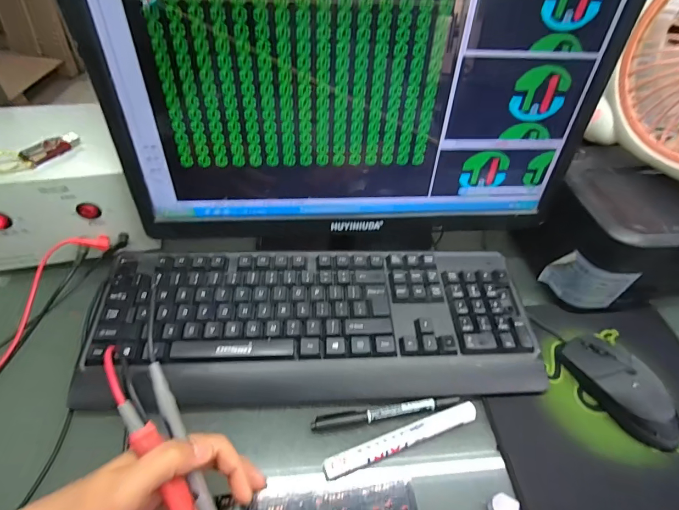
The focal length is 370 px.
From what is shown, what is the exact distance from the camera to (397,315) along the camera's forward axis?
0.380 meters

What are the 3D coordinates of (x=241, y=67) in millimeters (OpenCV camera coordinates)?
(-79, -152, 301)

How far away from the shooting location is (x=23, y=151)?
361 millimetres

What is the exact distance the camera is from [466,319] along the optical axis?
0.380 m

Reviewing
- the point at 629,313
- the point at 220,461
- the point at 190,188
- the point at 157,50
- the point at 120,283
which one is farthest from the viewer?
the point at 190,188

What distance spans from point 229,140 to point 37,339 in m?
0.276

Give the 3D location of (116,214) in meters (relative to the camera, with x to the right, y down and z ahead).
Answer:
(-0.242, -0.044, 0.405)

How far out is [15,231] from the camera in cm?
38.0

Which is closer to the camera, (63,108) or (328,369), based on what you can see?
(328,369)

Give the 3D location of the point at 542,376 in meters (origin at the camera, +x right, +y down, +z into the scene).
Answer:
(0.199, 0.119, 0.365)

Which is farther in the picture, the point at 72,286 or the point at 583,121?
the point at 72,286

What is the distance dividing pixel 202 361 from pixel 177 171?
0.897 feet

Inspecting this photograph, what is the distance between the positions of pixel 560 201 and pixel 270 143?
0.323 m

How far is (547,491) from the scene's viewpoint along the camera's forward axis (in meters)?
0.309

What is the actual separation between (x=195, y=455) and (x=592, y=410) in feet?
1.173

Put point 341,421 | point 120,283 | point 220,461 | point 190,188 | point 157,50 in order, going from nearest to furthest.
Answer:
point 220,461 < point 157,50 < point 341,421 < point 120,283 < point 190,188

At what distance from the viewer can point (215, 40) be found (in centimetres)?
28.8

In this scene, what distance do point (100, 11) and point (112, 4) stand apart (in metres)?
0.010

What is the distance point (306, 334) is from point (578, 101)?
335 mm

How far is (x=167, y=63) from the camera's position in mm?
295

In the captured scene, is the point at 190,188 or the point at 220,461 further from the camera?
the point at 190,188

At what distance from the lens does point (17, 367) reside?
356mm

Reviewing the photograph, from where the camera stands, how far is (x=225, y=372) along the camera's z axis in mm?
335
